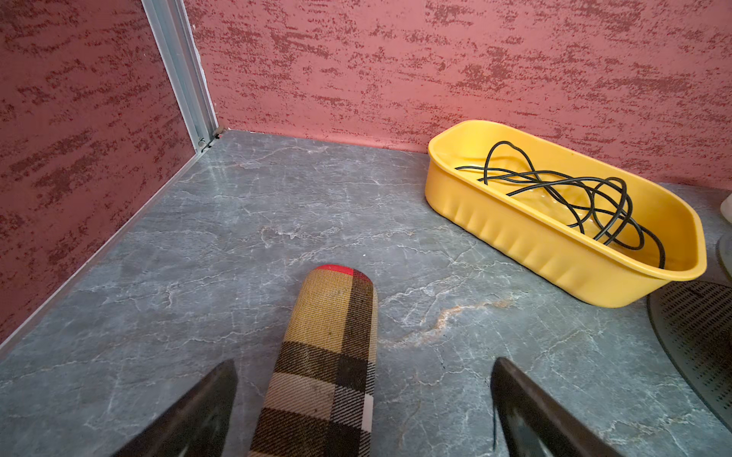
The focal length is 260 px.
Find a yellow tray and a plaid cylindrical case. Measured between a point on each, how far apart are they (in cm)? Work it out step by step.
Yellow tray: at (535, 245), depth ≈ 23.0 cm
Plaid cylindrical case: at (329, 356), depth ≈ 15.5 cm
Difference in the image plane ≈ 18.3 cm
Depth difference = 23.0 - 15.5 = 7.5 cm
Total distance = sqrt(difference in the image plane^2 + depth difference^2) = sqrt(18.3^2 + 7.5^2) = 19.8 cm
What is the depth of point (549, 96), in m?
0.378
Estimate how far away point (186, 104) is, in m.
0.392
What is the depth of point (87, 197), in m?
0.274
